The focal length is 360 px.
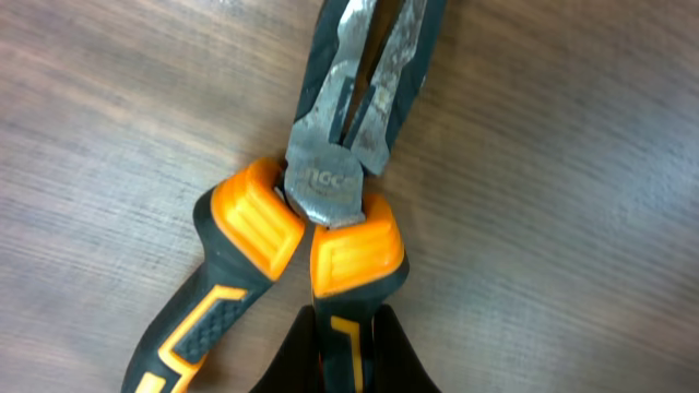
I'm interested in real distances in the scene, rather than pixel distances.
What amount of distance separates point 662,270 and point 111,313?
15.7cm

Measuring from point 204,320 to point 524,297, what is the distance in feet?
0.275

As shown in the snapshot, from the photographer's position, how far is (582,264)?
94 mm

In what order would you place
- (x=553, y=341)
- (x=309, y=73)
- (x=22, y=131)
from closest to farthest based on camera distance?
(x=309, y=73) < (x=22, y=131) < (x=553, y=341)

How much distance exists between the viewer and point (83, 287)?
10.1 cm

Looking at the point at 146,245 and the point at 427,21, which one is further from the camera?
the point at 146,245

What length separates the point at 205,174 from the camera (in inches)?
3.35

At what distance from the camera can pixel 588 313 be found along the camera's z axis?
0.334 feet

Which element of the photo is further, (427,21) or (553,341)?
(553,341)

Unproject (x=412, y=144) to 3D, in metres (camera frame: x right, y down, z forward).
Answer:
(0.014, -0.012, 0.081)

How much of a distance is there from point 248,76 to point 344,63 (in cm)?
2.6

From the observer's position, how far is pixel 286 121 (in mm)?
79

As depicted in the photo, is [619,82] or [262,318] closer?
[619,82]

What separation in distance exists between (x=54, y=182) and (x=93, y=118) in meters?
0.022

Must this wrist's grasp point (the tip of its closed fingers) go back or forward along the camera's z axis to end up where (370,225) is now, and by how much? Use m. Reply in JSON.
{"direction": "back", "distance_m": 0.028}

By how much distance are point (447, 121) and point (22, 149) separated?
100 millimetres

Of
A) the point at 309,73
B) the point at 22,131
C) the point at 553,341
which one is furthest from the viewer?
the point at 553,341

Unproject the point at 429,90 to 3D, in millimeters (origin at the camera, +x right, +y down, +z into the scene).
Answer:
(17, -23, 76)

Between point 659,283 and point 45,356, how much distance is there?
0.187 m

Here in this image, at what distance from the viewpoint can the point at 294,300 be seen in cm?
10.1

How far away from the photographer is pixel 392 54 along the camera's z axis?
6.2 centimetres

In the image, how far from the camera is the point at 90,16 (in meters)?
0.071

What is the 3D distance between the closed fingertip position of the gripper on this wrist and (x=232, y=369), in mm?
48

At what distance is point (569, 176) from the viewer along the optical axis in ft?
0.275

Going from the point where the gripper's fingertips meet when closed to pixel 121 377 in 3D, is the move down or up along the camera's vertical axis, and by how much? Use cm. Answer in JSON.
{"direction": "down", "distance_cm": 2.6}

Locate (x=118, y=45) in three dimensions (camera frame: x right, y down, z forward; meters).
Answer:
(-0.049, -0.032, 0.074)

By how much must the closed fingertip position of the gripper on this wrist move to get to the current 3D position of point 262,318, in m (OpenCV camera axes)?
(-0.025, 0.002, 0.009)
